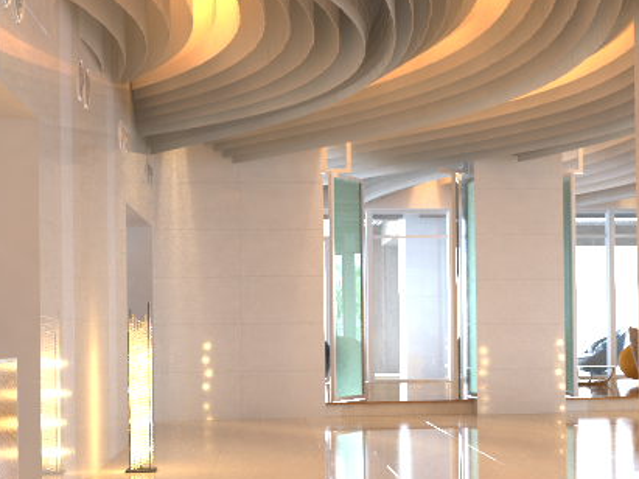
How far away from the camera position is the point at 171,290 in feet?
62.6

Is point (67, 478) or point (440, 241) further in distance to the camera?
point (440, 241)

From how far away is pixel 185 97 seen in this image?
1535 cm

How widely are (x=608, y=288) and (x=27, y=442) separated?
19.1 meters

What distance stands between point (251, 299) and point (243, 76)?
5.55 metres

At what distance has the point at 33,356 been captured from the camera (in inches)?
363

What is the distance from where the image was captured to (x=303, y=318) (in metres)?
19.1

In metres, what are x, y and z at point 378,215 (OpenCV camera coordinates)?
(1.15, -0.46, 26.71)

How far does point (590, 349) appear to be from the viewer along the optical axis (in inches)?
1051

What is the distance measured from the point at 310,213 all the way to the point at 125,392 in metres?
5.35

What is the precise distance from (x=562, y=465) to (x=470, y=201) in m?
8.22

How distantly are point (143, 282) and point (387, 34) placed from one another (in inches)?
300

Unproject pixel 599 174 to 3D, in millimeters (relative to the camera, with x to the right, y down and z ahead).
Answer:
(4581, -1063, 22370)

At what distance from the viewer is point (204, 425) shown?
17.8 meters

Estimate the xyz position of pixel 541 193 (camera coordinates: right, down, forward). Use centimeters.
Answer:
(310, -64, 1910)

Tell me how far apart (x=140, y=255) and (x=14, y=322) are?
9.30 metres

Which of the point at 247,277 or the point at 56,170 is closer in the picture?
the point at 56,170

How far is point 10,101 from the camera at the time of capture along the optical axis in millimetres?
8654

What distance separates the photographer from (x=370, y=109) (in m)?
16.2

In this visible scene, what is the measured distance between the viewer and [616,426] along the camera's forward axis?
16.1 m

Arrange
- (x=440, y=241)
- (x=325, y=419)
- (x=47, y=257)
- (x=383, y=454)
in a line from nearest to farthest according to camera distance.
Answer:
1. (x=47, y=257)
2. (x=383, y=454)
3. (x=325, y=419)
4. (x=440, y=241)

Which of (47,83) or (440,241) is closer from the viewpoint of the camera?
(47,83)

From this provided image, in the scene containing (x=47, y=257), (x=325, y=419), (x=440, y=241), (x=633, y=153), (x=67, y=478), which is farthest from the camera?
(x=440, y=241)
